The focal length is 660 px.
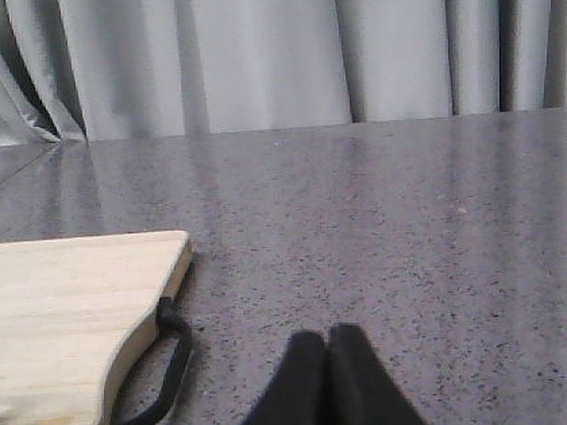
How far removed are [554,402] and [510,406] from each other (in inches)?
0.67

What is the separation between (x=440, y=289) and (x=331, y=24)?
0.41m

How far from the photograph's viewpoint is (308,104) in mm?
716

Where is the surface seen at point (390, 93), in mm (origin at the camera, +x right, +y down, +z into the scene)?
(117, -129, 709)

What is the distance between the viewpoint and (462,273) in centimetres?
36.4

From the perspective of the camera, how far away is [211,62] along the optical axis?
2.390 ft

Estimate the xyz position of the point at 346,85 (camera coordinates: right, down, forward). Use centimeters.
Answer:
(6.8, -13.8, 71.1)

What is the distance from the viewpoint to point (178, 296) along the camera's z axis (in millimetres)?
374

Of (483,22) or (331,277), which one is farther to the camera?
(483,22)

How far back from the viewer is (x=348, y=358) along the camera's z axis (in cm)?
10.0

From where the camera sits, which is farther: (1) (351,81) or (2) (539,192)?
(1) (351,81)

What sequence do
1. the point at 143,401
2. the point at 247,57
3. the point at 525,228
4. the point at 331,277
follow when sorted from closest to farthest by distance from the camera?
1. the point at 143,401
2. the point at 331,277
3. the point at 525,228
4. the point at 247,57

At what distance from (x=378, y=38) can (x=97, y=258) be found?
1.367ft

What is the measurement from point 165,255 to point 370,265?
11.8 cm

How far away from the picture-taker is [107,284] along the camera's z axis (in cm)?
35.9

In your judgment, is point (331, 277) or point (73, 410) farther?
point (331, 277)

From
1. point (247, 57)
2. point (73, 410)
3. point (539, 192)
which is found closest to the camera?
point (73, 410)

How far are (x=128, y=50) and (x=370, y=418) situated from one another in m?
0.69

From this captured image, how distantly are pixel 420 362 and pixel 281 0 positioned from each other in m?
0.48

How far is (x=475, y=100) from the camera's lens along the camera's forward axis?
0.70 meters

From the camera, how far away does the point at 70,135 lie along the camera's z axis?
747 millimetres

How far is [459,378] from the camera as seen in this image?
0.28 meters

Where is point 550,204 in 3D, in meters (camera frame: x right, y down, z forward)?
(0.185, -0.006, 0.448)
